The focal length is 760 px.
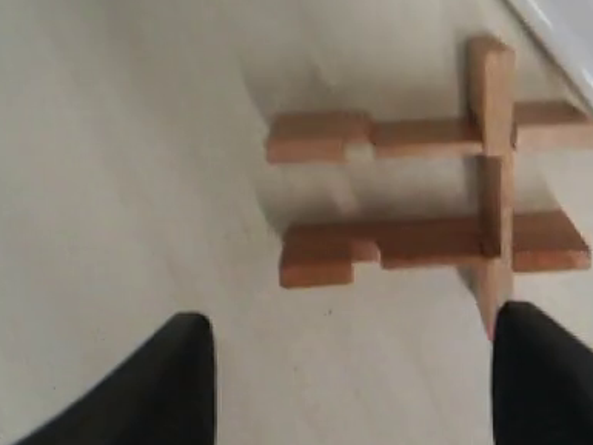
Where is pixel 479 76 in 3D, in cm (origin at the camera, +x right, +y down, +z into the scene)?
(4.2, -3.3, 17.0)

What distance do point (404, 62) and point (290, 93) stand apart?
0.097 feet

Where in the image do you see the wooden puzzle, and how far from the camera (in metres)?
(427,136), 0.176 metres

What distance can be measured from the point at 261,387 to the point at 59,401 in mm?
60

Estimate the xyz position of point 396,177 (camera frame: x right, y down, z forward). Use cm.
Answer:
(2.6, -1.2, 19.8)

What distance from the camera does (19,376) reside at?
22.7cm

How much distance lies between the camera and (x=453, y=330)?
0.707ft

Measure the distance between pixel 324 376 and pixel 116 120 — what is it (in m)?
0.093

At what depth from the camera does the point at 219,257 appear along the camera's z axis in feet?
0.687

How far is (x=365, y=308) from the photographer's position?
214mm

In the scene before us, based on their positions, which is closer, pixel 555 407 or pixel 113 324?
pixel 555 407

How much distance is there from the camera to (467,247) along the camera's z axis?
0.602 ft

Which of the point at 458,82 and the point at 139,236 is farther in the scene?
the point at 139,236

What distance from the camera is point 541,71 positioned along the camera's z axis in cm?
18.6

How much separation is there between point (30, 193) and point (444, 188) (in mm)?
109

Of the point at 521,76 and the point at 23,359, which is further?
the point at 23,359

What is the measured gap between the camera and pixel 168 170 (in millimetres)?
200

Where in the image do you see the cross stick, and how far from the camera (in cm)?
(492, 94), 16.4 cm

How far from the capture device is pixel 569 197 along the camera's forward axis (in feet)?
0.652
